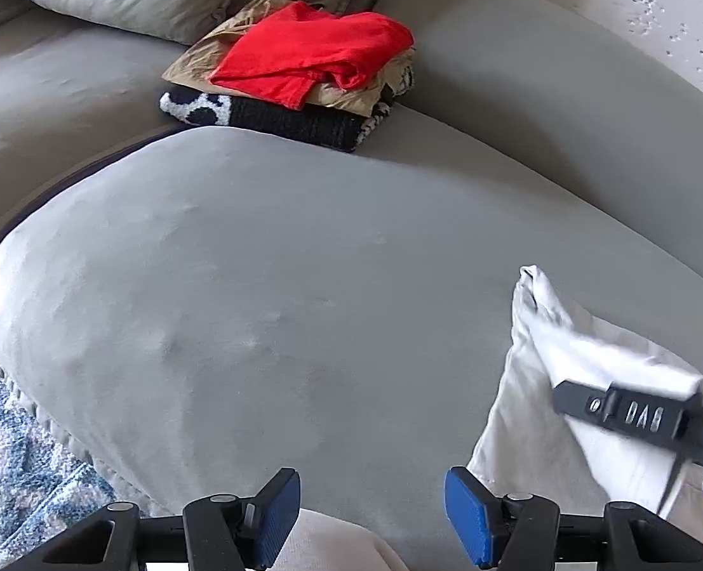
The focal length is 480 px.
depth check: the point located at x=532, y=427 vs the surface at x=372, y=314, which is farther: the surface at x=372, y=314
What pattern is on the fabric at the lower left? Mottled blue and white
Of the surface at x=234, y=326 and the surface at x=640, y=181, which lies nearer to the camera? the surface at x=234, y=326
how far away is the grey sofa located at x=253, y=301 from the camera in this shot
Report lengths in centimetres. 30.6 cm
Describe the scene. A grey sofa fills most of the view, with a stack of folded fabrics on it, red on top, then tan, then black and white. White cloth lies at the right beside a dark gripper part, and two dark gripper pieces with blue pads are at the bottom edge.
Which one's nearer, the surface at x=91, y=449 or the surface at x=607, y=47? the surface at x=91, y=449
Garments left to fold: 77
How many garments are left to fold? There are 77 garments left to fold.
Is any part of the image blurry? Yes, the white cloth at right looks motion-blurred
